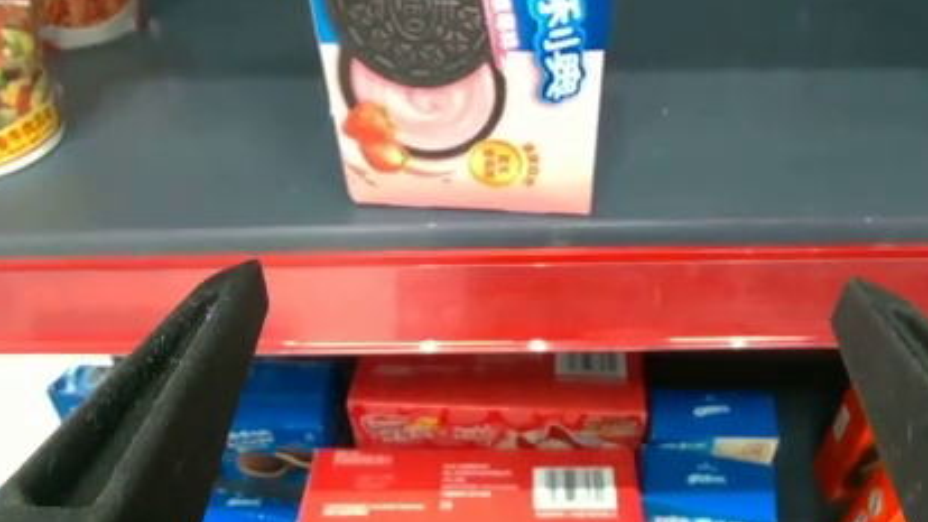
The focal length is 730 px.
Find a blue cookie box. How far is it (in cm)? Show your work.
Location: (722, 424)
Endpoints: (651, 422), (777, 428)
Span in pixels = √((777 − 651)² + (428 − 422)²) = 126 px
Real span ≈ 8.8 cm
Distance from the camera = focal length × real span / span in pixels = 730 × 8.8 / 126 = 51.0 cm
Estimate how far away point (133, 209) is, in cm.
27.9
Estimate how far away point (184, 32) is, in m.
0.380
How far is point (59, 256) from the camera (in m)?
0.269
